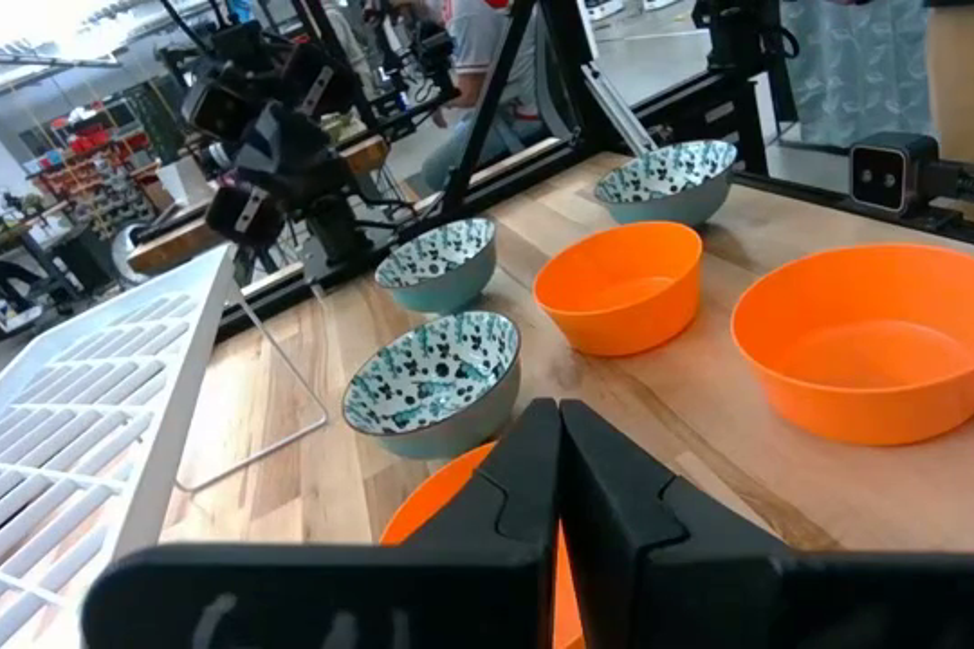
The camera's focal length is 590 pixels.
Which way must you shift to be aligned with the orange mini bowl at (879, 325): left or right?
a) left
b) right
=> b)
How far ahead of your fingertips is the orange mini bowl at (879, 325), counting only the way the gripper faces?
a) 212 mm
b) 892 mm
c) 435 mm
=> a)
I'd like the distance from the camera to the near-edge bowl at (430, 395).
a) 279 mm
b) 416 mm
=> b)
What's the left-right separation from the fingertips to the near-edge bowl at (430, 395)?
a) 70 mm left
b) 70 mm right
=> a)
